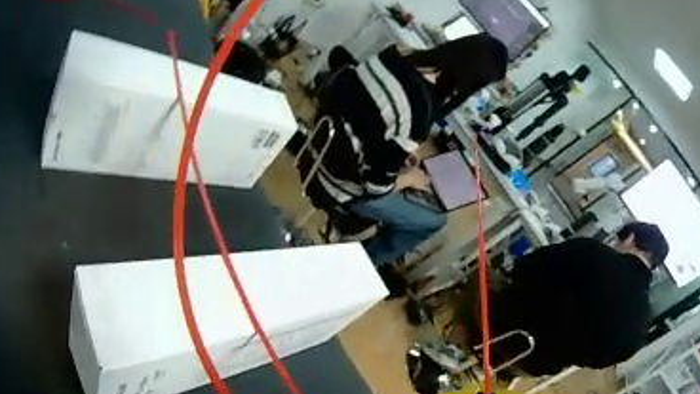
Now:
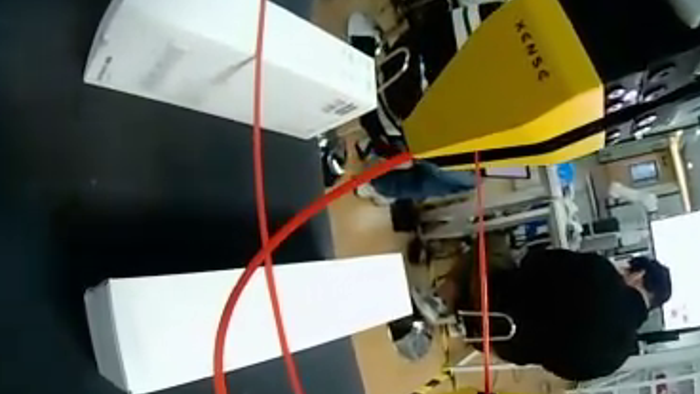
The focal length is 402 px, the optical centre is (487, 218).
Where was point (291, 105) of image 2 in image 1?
[225, 150]
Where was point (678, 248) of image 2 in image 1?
[658, 209]
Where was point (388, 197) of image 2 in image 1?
hidden
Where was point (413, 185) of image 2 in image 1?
[385, 246]
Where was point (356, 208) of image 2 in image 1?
hidden
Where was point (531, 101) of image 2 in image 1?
out of view
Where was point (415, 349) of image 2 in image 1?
out of view
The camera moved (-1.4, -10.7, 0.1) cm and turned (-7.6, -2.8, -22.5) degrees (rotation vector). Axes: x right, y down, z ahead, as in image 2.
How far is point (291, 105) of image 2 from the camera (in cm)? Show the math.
Same point in image 1: (225, 150)
Lens distortion: too large to triangulate
Depth by eye ≈ 34.1 cm
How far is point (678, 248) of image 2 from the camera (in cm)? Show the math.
Same point in image 1: (658, 209)
Lens distortion: too large to triangulate
Depth by eye ≈ 195.7 cm
